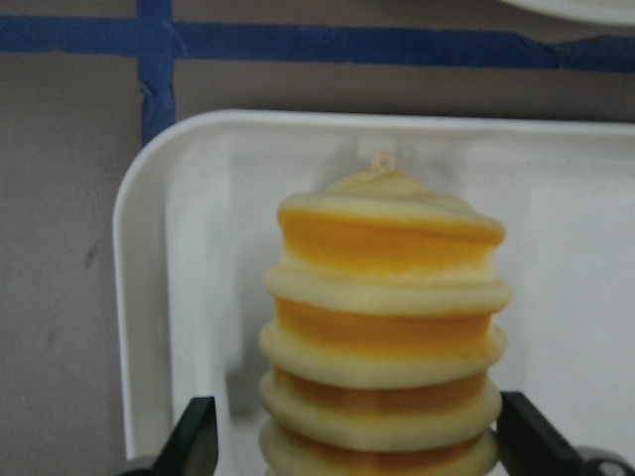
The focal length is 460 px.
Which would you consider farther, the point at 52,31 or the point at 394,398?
the point at 52,31

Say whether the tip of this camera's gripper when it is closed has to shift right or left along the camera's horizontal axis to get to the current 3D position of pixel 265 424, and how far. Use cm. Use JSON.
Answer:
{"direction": "left", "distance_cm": 2.7}

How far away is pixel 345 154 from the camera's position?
136 mm

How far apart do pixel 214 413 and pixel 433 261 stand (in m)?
0.083

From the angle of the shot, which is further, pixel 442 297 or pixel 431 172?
pixel 431 172

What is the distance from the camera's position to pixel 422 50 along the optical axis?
0.435 feet

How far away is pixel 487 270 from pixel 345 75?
6.8 centimetres

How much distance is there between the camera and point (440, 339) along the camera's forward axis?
107 mm

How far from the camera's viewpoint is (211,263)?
14.3cm

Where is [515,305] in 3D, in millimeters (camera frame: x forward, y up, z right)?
(146, -21, 62)

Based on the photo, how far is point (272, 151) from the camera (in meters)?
0.136

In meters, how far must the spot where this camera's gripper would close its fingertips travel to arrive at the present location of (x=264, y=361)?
0.036

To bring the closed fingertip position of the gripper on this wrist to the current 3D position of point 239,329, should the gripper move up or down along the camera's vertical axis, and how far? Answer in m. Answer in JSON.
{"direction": "up", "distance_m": 0.029}

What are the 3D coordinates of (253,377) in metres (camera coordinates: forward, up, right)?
(0.151, -0.045, -0.021)

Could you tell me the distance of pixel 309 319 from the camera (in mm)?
108

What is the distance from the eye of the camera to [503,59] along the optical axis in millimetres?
133

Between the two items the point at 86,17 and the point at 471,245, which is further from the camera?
the point at 86,17

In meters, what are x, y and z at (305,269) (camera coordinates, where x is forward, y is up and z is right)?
(0.112, -0.007, -0.003)

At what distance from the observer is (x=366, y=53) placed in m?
0.133

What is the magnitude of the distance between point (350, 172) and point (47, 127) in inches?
3.60

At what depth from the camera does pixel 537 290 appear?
0.145 m

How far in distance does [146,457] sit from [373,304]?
9.5cm

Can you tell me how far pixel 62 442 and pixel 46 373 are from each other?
26 millimetres

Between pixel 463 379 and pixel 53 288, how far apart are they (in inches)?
4.99

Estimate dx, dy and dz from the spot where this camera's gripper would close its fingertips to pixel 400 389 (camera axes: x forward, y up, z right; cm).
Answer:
(-5.5, 2.3, 0.7)
